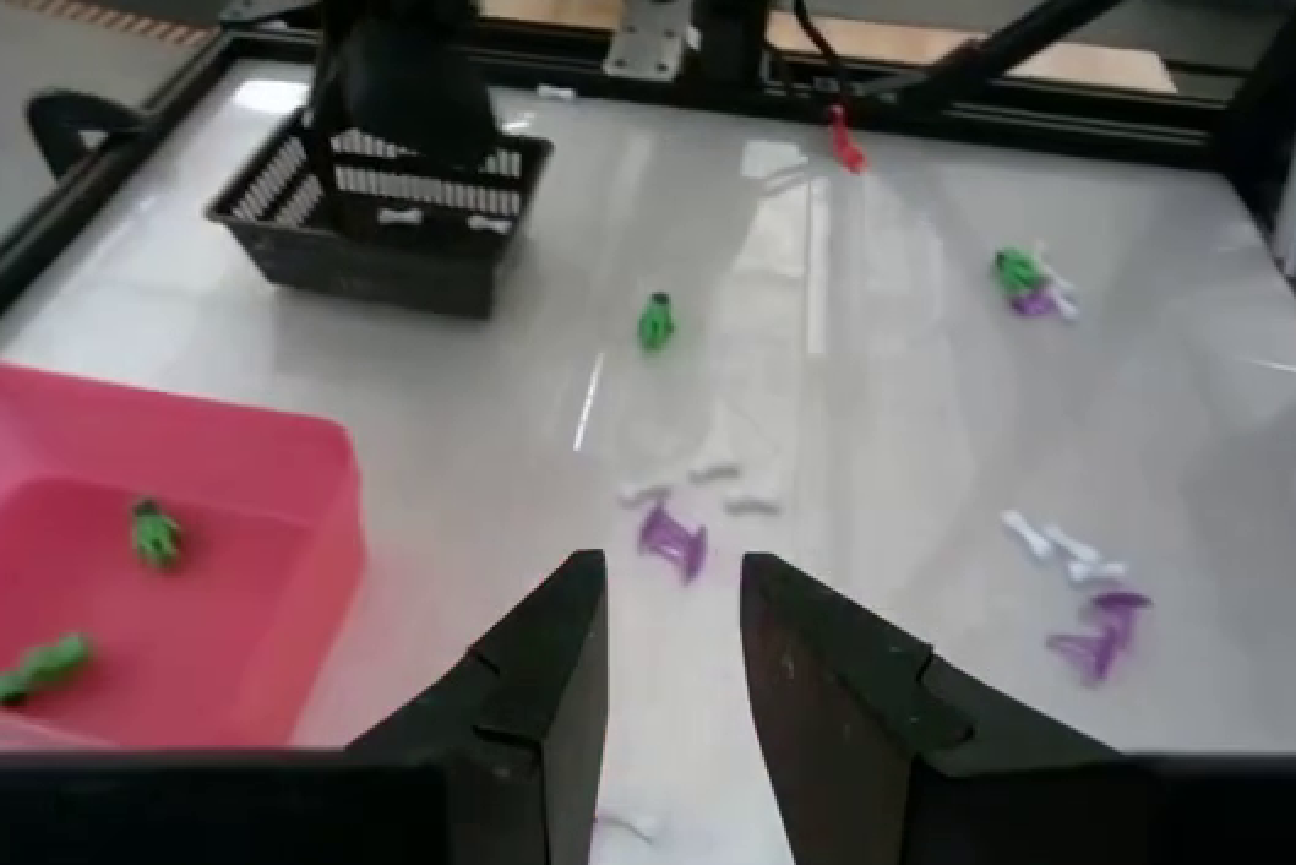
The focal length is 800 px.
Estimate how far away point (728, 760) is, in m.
0.292
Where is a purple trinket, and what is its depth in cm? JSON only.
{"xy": [672, 537], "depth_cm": 34.8}
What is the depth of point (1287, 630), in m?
0.331
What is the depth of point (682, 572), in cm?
33.9
